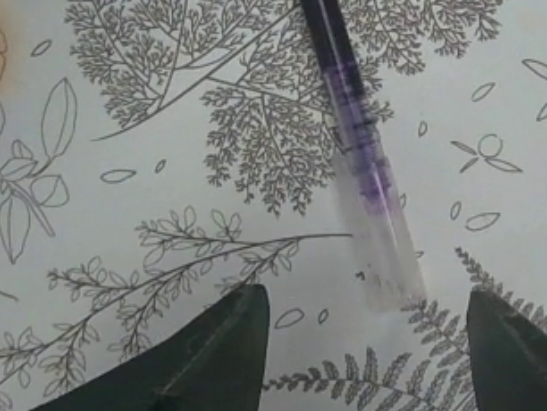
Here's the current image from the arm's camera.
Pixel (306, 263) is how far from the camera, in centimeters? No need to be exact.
19cm
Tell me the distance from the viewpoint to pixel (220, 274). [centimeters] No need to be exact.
19cm
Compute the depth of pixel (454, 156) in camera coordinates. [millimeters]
188mm
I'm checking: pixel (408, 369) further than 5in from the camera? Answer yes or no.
Yes
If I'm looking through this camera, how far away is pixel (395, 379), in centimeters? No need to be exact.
19cm
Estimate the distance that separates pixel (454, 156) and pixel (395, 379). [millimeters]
65mm
